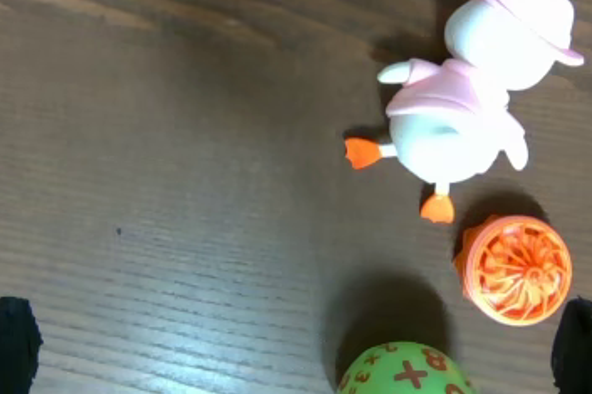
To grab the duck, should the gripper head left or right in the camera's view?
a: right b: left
a
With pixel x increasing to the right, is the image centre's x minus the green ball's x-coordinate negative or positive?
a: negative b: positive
a
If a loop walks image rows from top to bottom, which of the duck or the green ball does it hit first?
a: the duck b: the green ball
a
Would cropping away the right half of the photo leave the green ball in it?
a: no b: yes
a
